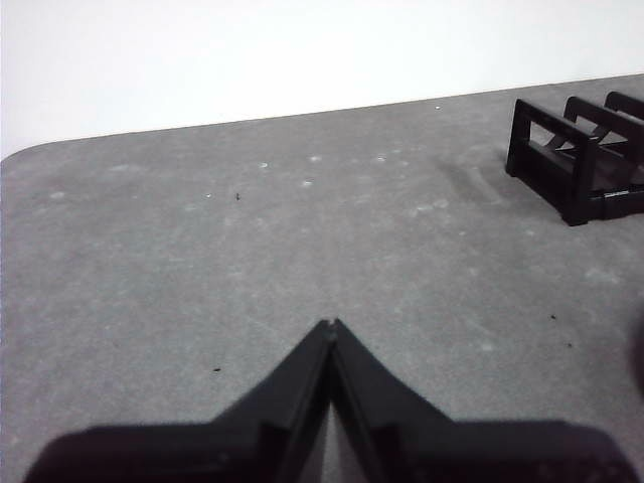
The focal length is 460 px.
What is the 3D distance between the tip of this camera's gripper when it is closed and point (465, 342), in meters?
0.185

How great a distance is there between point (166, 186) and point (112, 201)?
0.059 metres

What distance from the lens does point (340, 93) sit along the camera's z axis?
72.8 centimetres

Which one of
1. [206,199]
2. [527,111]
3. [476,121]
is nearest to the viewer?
[527,111]

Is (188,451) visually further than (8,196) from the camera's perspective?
No

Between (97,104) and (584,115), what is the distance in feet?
2.136

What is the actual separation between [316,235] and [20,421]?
24.5 centimetres

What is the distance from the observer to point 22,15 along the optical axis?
2.041 feet

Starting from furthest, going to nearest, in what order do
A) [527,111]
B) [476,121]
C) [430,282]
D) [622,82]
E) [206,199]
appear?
[622,82] > [476,121] > [206,199] > [527,111] > [430,282]

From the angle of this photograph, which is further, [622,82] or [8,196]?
[622,82]

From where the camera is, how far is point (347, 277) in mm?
350

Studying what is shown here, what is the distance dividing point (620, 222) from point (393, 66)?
1.453 feet

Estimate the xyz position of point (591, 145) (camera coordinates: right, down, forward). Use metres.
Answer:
(0.201, -0.074, 0.354)

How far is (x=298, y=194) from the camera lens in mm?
481

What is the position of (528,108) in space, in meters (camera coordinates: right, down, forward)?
(0.186, -0.125, 0.430)

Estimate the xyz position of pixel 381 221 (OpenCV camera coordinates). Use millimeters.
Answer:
(48, -19, 420)

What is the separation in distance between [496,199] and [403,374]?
24.0cm

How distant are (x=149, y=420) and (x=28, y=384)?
9.0cm

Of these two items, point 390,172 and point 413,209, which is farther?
point 390,172

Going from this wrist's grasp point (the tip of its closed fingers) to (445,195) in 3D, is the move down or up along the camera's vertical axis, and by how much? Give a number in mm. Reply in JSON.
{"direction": "up", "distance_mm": 76}

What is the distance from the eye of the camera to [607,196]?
15.10 inches

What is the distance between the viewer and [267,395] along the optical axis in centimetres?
8.7

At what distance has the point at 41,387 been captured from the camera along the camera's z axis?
277mm

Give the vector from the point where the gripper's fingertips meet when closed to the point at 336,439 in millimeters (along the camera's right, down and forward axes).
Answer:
(3, 71, 111)

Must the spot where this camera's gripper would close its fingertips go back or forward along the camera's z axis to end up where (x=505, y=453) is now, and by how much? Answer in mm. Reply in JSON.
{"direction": "back", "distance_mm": 71}

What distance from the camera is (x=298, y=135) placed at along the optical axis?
646mm

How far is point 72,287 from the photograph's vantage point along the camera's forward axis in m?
0.366
